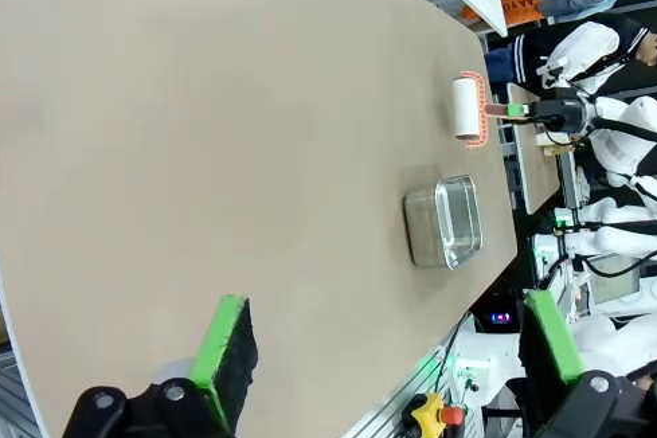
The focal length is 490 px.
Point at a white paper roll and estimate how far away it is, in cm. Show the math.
Pixel: (465, 88)
Edges: (466, 78), (466, 139)
Apparent span = 139 − 78 = 61 px
Actual span ≈ 10.5 cm
Depth = focal length × actual span ÷ apparent span = 490 × 10.5 ÷ 61 = 84.3 cm
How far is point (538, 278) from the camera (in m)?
2.056
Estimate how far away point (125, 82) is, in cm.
31.0
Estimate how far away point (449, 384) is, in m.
1.066
